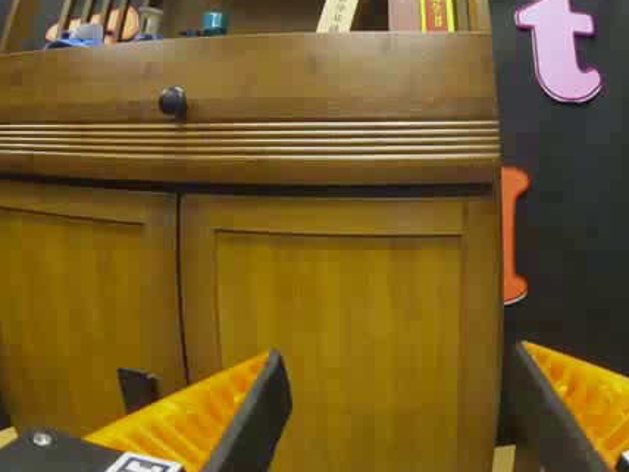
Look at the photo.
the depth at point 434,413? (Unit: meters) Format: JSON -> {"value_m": 0.389}
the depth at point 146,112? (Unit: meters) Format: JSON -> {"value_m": 0.399}
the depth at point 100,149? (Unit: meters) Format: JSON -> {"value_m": 0.405}
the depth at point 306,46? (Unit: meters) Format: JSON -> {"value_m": 0.382}
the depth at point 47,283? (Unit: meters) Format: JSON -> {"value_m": 0.433}
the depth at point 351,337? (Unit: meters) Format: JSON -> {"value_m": 0.397}
